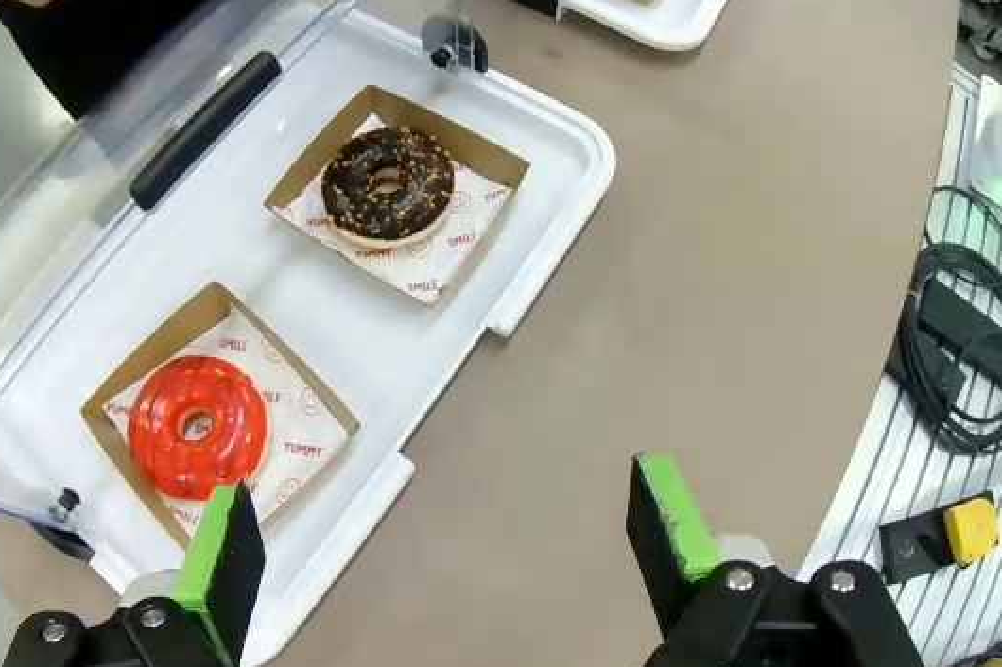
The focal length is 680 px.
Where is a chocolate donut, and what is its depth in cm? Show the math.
Position in the image: (386, 182)
Endpoints: (326, 202), (453, 170)
Apparent size = sqrt((453 - 326)^2 + (202 - 170)^2) = 131 px
Real size: about 9.0 cm
Distance from the camera = focal length * real size / apparent size = 680 * 9.0 / 131 = 46.7 cm
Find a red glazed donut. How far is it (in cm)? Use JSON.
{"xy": [193, 388], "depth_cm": 40.9}
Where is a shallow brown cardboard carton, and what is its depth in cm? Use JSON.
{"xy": [214, 303], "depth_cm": 44.5}
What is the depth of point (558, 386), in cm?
44.1
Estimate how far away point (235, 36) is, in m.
0.34
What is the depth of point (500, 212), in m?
0.48
